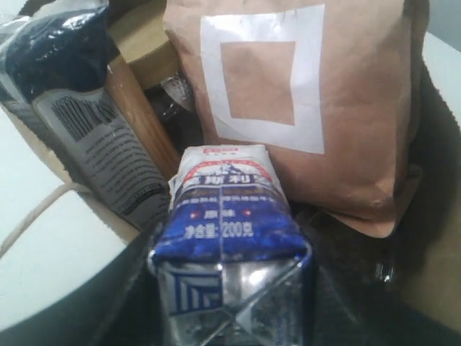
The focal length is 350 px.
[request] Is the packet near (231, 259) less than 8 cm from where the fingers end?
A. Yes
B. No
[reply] A
